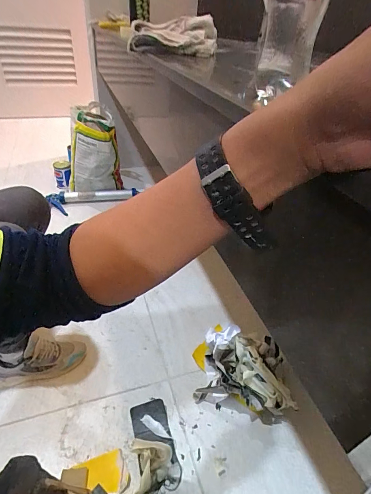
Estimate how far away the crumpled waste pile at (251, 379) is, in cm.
91.2
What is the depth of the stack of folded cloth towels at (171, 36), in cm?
63.1
